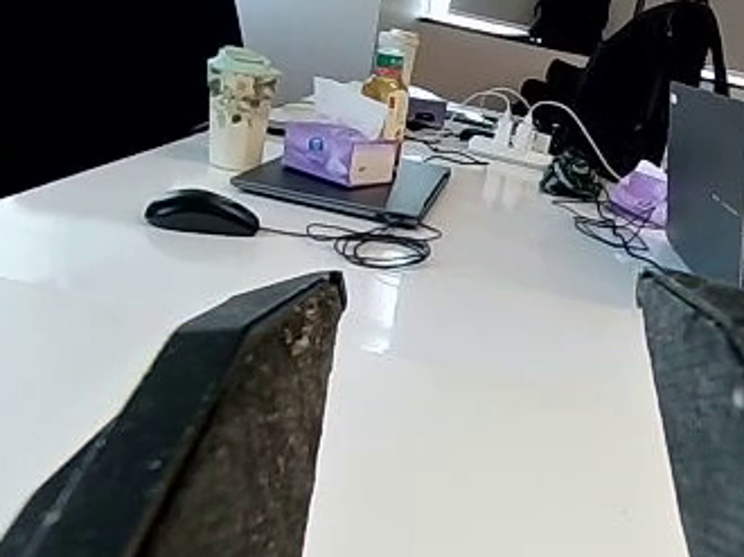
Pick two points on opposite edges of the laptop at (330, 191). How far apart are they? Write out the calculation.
Real span ~ 26.5 cm
Edges: (244, 190), (440, 193)
Span in pixels = sqrt((440 - 244)**2 + (193 - 190)**2) = 196 px
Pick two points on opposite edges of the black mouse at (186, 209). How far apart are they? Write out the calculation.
Real span ~ 10.2 cm
Edges: (148, 205), (255, 217)
Span in pixels = sqrt((255 - 148)**2 + (217 - 205)**2) = 108 px
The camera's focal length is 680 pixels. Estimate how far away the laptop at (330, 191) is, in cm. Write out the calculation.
Distance = focal length * real span / span in pixels = 680 * 26.5 / 196 = 91.9 cm
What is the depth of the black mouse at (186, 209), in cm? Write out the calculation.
Distance = focal length * real span / span in pixels = 680 * 10.2 / 108 = 64.2 cm
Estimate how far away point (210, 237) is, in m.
0.67
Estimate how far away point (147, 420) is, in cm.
6.2
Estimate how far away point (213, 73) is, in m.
0.86
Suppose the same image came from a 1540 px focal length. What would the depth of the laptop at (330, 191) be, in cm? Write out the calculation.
Distance = focal length * real span / span in pixels = 1540 * 26.5 / 196 = 208.2 cm
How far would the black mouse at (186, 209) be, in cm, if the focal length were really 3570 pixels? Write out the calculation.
Distance = focal length * real span / span in pixels = 3570 * 10.2 / 108 = 337.2 cm
